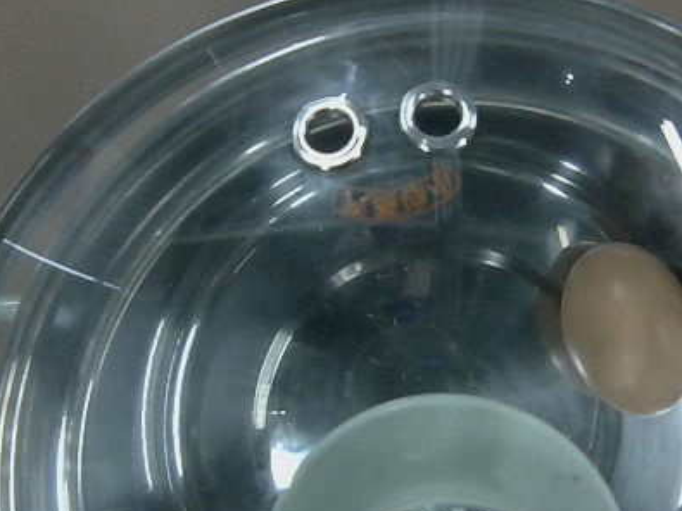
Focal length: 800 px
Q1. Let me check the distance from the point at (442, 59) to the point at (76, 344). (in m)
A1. 0.118 metres

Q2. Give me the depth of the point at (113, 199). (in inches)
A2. 7.9 inches

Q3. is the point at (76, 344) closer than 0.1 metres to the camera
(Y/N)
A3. N

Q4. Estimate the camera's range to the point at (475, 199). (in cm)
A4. 25.4 centimetres

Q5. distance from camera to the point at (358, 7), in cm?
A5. 19.3 centimetres

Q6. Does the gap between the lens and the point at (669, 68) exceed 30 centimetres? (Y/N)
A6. N

